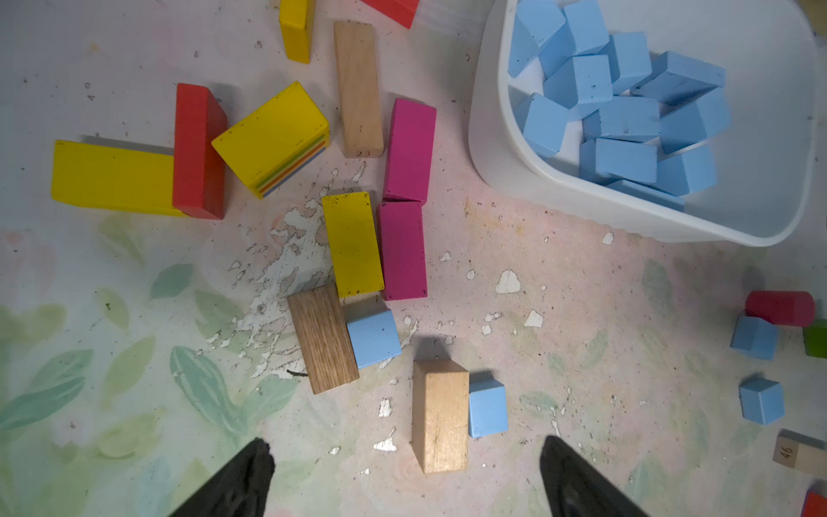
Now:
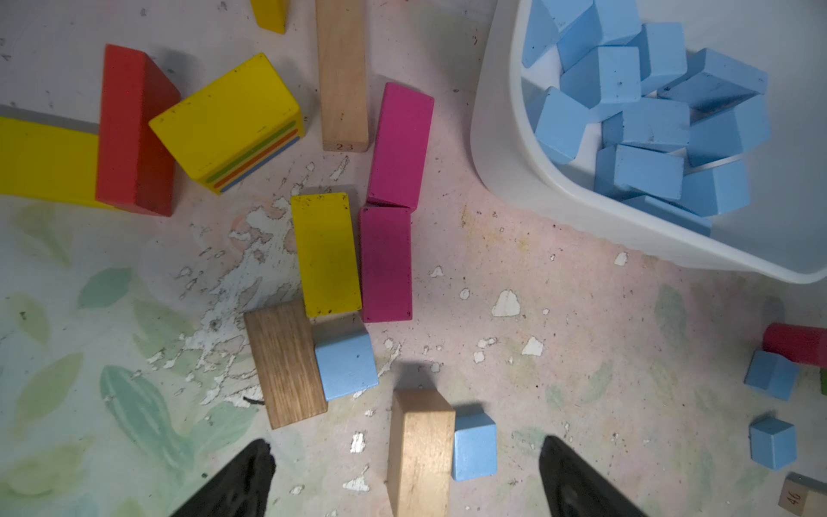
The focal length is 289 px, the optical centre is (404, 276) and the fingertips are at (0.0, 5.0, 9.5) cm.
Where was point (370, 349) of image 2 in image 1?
[393, 323]
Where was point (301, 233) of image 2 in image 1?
[331, 227]
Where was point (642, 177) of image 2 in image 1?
[620, 164]
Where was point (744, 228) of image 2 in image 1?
[715, 203]
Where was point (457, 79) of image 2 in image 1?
[454, 91]
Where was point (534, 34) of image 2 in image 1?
[517, 50]
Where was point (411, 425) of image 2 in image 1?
[431, 384]
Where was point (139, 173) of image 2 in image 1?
[205, 184]
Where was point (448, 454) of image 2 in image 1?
[464, 410]
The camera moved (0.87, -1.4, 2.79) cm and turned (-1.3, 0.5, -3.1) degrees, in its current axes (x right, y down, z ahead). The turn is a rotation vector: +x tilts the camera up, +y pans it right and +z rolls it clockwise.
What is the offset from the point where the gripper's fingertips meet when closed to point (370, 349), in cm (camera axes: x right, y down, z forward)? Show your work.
Same point in image 1: (393, 323)
Lens distortion: small
Without the rotation = (393, 323) rotated by (1.3, -0.5, 3.1) degrees = (388, 316)
Disparity in y = 316 - 349 = -33 px
Pixels from centre = 316 - 276 = 40 px
Depth = (focal length * move down - pixels from centre * move ahead) / disparity = (289 * (-1.4) - 40 * 2.79) / (-33) = (-404.6 - 111.6) / (-33) = -516.2 / (-33) = 15.6 cm
Right of the camera: about -1.8 cm
Down from the camera: about 3.7 cm
From the fingertips = (right, down, depth) - fingertips = (-1.8, 3.7, 15.6) - (0.0, 5.0, 9.5) = (-1.8, -1.3, 6.1) cm
Between the fingers? no
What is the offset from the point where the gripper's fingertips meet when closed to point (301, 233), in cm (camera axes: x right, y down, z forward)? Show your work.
Same point in image 1: (331, 227)
Lens distortion: small
Without the rotation = (331, 227) rotated by (1.3, -0.5, 3.1) degrees = (331, 216)
Disparity in x = 331 - 301 = 30 px
Pixels from centre = 331 - 404 = -73 px
Depth = (focal length * move right - pixels from centre * move ahead) / disparity = (289 * 0.87 - (-73) * 2.79) / 30 = (251.43 - (-203.67)) / 30 = 455.1 / 30 = 15.2 cm
Right of the camera: about -5.4 cm
Down from the camera: about -2.1 cm
From the fingertips = (right, down, depth) - fingertips = (-5.4, -2.1, 15.2) - (0.0, 5.0, 9.5) = (-5.4, -7.1, 5.7) cm
Between the fingers? no
